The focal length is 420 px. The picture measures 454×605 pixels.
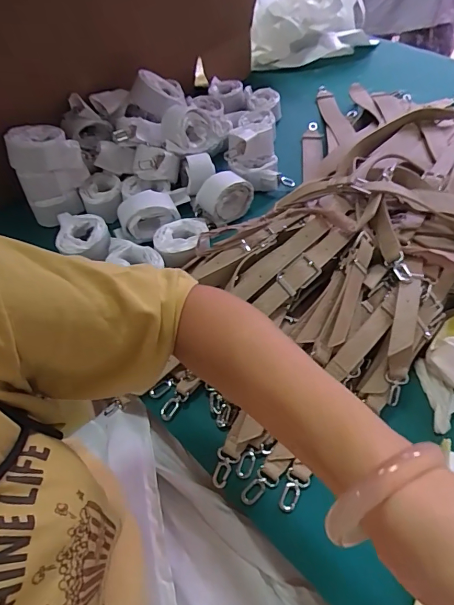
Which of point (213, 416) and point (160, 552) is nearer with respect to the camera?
point (160, 552)

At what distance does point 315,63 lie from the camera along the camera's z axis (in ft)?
3.832

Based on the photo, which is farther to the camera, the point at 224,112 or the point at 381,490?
the point at 224,112

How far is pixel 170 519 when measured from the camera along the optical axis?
1.554 feet

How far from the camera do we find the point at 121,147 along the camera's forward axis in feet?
2.530

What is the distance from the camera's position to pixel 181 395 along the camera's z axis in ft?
1.706

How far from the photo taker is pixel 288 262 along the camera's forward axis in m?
0.530

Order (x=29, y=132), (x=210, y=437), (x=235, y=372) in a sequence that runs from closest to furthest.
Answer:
(x=235, y=372)
(x=210, y=437)
(x=29, y=132)

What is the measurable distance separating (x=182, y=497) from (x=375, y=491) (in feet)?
1.223

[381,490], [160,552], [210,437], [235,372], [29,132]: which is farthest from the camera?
[29,132]

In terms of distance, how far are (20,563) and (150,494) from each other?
268mm

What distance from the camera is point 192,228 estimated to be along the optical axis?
68.0 cm

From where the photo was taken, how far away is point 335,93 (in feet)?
3.432

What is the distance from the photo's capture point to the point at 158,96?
81.3cm

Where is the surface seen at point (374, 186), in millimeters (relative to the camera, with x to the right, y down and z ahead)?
(202, -159, 573)

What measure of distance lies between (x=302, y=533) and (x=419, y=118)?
0.758 meters

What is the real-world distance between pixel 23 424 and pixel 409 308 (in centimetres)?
41.8

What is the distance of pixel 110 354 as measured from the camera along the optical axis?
0.296 meters

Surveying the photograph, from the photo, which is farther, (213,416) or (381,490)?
(213,416)

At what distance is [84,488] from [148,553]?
208mm

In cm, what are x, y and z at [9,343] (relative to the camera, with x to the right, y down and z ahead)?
(-12.6, 2.4, 24.3)

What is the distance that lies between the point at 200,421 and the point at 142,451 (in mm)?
78

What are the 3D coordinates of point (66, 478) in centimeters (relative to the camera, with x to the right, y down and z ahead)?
(-10.2, 11.2, 26.5)
